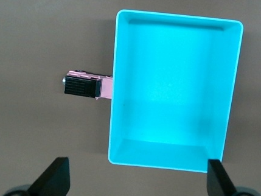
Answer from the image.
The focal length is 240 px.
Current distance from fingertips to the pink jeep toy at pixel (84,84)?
The pink jeep toy at pixel (84,84) is located 15.3 inches from the end effector's fingertips.
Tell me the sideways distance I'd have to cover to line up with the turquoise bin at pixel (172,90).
The TCP must translate sideways to align with the turquoise bin at pixel (172,90), by 2.1 inches right.
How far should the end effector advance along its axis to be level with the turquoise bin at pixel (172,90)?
In the pointing direction, the distance still to close between the jaws and the turquoise bin at pixel (172,90) is 15.8 inches.
